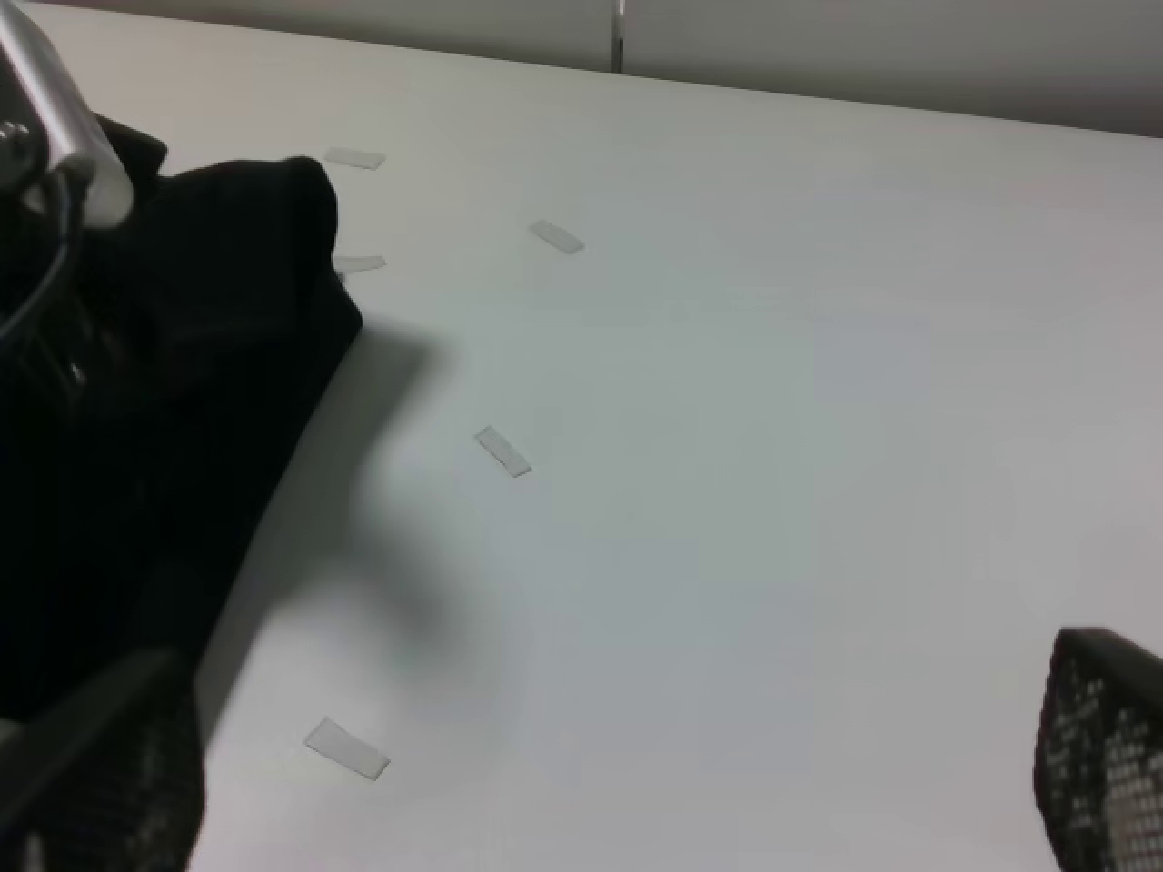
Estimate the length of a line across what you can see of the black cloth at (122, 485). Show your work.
Physical span ≈ 20.7 cm
Edge pixels: (21, 717), (264, 163)
Apparent span = sqrt((264 - 21)^2 + (717 - 163)^2) = 605 px
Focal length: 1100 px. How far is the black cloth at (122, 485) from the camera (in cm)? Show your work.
Distance = focal length * physical span / apparent span = 1100 * 20.7 / 605 = 37.6 cm
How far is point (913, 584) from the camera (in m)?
0.417
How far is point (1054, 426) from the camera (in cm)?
47.3
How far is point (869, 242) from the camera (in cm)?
55.7
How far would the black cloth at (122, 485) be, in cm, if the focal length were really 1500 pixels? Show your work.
Distance = focal length * physical span / apparent span = 1500 * 20.7 / 605 = 51.3 cm
